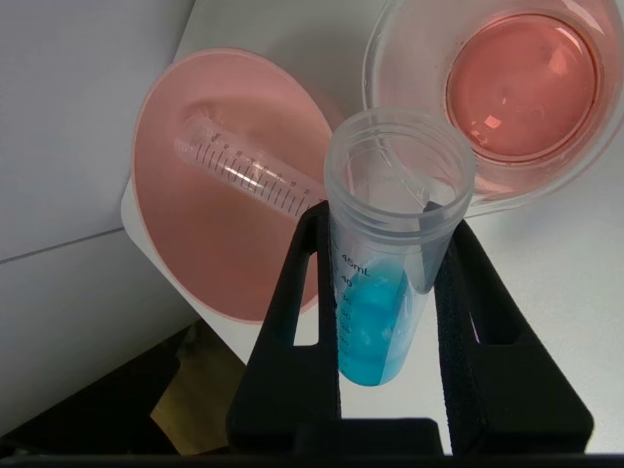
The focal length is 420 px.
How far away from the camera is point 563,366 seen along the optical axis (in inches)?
9.31

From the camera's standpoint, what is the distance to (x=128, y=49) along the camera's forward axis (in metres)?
0.294

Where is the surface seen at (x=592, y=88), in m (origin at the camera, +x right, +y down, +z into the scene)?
(0.138, -0.071, 0.193)

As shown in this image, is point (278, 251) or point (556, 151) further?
point (278, 251)

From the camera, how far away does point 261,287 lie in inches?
10.71

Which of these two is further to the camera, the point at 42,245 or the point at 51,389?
the point at 51,389

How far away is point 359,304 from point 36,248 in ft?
1.105

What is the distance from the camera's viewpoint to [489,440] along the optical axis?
6.3 centimetres

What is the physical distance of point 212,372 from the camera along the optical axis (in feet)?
5.287

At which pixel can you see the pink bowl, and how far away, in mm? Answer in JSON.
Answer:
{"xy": [207, 247], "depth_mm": 287}

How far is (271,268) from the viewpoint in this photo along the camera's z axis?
285 mm

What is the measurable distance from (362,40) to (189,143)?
0.121m

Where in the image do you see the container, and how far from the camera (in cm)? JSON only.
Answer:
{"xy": [532, 95], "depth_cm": 20.7}

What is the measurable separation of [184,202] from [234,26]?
0.128 meters

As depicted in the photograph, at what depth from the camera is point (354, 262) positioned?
0.107 metres

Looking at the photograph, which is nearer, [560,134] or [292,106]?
[560,134]

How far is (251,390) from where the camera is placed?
73 millimetres

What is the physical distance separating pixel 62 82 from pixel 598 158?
31.6 centimetres

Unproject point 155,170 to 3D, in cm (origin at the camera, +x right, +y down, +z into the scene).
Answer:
(-9.6, -3.9, 26.7)

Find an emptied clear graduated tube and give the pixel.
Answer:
(246, 171)
